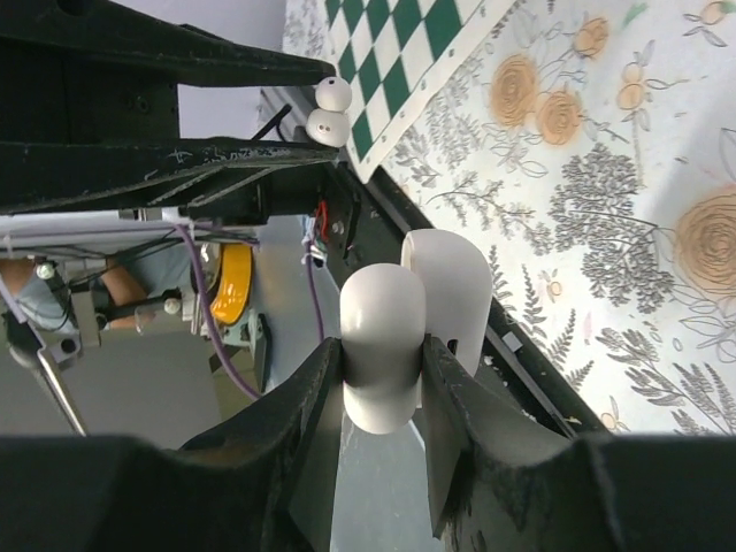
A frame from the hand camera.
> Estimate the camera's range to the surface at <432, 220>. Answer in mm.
The surface at <432, 220> sits about 376 mm away.
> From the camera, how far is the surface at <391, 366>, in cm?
Roughly 13.4 cm.
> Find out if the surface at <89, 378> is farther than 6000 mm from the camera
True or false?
false
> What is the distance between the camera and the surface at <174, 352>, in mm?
That's 2546 mm.
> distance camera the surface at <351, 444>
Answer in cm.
It's about 57.4 cm away.
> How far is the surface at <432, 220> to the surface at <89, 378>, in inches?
About 96.1 in, straight-line.
